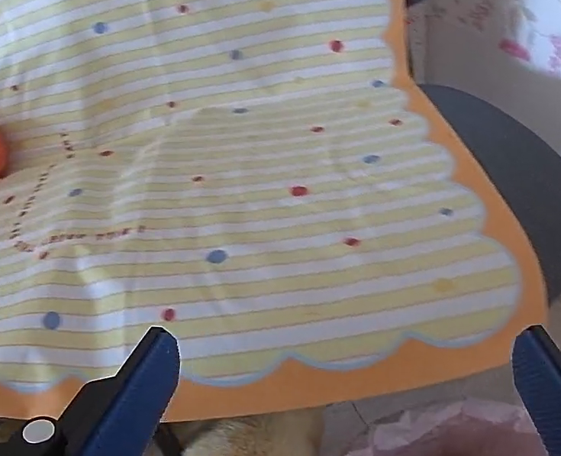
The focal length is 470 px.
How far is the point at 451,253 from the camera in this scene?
12.47 inches

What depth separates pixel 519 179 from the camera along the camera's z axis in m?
0.360

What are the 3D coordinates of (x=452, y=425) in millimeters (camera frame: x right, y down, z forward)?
(168, 202, 424)

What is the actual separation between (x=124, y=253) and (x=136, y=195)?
0.262 ft

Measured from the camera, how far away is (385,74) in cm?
55.3

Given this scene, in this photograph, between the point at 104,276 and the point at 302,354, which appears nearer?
the point at 302,354

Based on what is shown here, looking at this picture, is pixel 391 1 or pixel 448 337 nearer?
pixel 448 337

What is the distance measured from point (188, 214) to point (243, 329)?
0.130 meters

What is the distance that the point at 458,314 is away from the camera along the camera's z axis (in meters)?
0.288

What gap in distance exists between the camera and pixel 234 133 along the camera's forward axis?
50.3cm

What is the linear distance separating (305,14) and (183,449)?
47.5 cm

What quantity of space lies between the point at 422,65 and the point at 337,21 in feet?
1.666

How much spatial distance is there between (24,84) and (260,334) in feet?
1.448

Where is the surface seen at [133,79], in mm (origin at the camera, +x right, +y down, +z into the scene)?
(-178, -172, 522)

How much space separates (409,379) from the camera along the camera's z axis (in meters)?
0.281

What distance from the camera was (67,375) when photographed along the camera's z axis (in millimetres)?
292

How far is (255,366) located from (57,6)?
44.0 cm

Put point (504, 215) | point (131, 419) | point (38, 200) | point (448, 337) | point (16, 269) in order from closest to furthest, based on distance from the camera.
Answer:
point (131, 419) → point (448, 337) → point (504, 215) → point (16, 269) → point (38, 200)

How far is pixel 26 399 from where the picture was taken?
280 mm

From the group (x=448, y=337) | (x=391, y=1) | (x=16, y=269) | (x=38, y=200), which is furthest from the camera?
(x=391, y=1)

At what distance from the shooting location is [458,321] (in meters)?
0.286

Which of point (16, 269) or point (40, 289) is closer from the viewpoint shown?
point (40, 289)

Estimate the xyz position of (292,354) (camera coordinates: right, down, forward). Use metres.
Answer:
(0.007, 0.079, 0.289)
